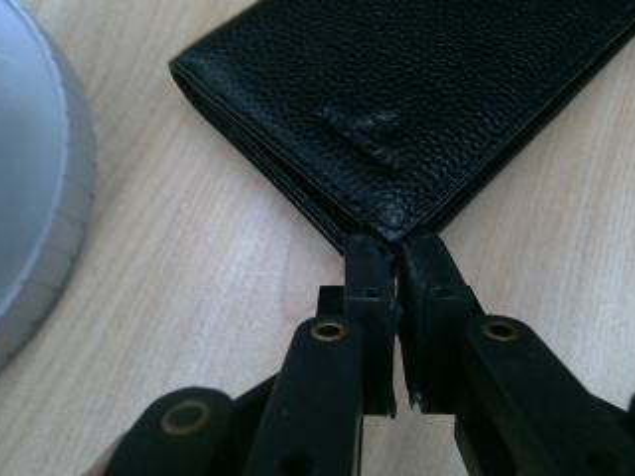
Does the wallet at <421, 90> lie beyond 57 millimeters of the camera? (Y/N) Y
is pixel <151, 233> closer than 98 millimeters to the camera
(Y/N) N
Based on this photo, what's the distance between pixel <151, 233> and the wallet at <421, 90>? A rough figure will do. 90 millimeters
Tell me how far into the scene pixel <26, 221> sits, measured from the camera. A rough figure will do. 122 millimeters
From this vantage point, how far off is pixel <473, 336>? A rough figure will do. 69 millimeters
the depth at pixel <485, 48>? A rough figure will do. 125 millimeters
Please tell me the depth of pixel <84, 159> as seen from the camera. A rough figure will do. 134 millimeters
